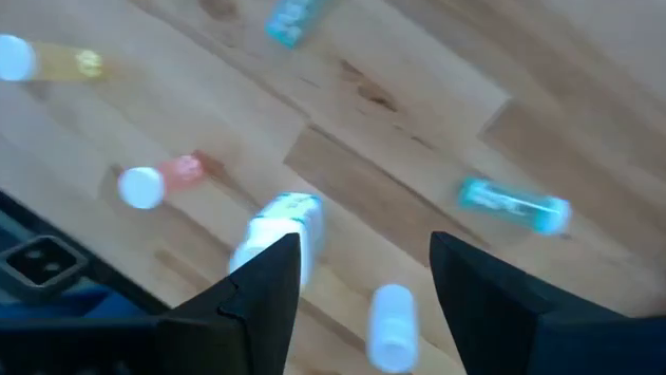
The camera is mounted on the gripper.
Say whether the spot at (197,235) sits closer to the lens than the wide white jar @ (277,228) does. -> No.
Estimate how far from the lens the spot at (182,158) is. Measure in m. -> Around 0.268 meters.
Find the distance between the spot at (604,322) and the camera. Measure in m. -> Around 0.049 meters.
Estimate depth: the spot at (133,272). Measure in m. -> Around 0.317 meters.
Which sits in front relative to the camera, the spot at (40,14) or the spot at (92,303)? -> The spot at (40,14).
How far away from the viewer does the spot at (531,220) sit? Measure in m. -> Around 0.235 meters.
